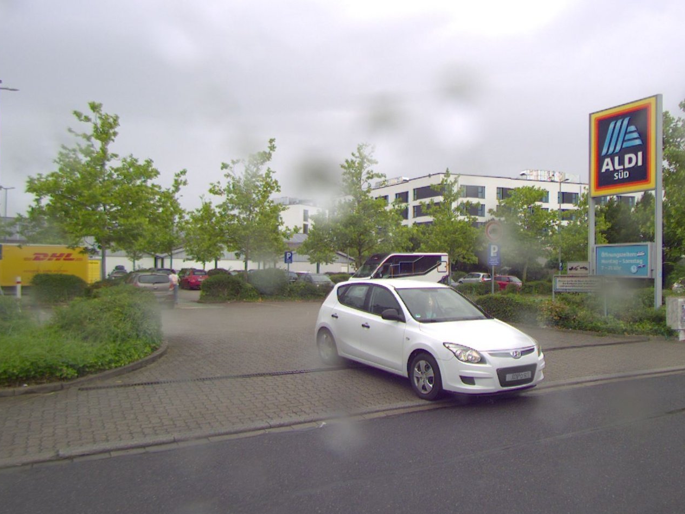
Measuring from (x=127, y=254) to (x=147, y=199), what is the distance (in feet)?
147

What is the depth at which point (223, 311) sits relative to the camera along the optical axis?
18024mm

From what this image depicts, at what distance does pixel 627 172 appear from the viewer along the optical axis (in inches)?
584

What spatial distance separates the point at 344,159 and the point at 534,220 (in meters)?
18.4

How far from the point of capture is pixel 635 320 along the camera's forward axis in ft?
43.1

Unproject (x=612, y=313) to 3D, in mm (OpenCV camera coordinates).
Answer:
(7201, 1447, 13865)

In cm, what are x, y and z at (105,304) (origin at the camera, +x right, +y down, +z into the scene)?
(-403, 79, 932)

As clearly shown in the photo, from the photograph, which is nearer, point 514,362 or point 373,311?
point 514,362

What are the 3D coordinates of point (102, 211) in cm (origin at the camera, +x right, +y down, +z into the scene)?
(-1171, -212, 2689)

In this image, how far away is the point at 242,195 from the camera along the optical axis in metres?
27.8

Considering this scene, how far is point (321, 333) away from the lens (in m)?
9.30

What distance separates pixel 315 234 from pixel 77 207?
43.2 feet

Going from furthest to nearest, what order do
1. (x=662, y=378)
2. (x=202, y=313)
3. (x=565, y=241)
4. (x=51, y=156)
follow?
(x=565, y=241), (x=51, y=156), (x=202, y=313), (x=662, y=378)

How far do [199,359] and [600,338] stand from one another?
884 cm

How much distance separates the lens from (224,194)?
28.1m

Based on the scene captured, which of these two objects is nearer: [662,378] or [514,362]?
[514,362]

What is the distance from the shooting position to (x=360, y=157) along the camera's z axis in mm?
33780

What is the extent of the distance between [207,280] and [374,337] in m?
21.5

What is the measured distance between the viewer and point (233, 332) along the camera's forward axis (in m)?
11.6

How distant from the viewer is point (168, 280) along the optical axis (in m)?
22.1

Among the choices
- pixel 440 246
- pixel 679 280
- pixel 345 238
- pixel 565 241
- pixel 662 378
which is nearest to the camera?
pixel 662 378

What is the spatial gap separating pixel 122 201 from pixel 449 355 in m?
22.4

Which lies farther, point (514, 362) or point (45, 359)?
point (45, 359)
